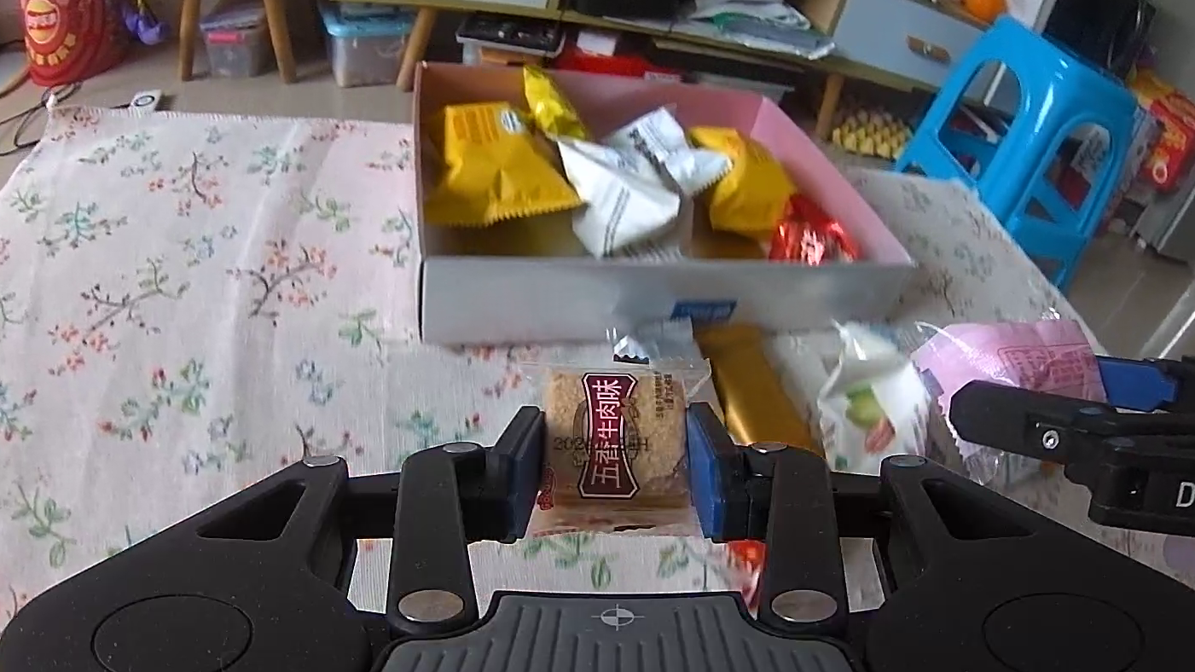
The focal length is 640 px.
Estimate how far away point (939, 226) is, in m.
0.474
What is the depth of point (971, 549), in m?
0.065
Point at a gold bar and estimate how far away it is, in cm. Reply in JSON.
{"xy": [759, 395], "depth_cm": 26.6}
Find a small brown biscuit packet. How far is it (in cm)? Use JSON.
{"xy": [615, 450], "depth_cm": 13.3}
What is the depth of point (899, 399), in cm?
23.0
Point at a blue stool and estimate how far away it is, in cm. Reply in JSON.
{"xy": [1037, 130], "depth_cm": 91.4}
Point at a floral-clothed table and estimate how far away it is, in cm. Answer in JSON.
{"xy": [151, 258], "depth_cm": 25.4}
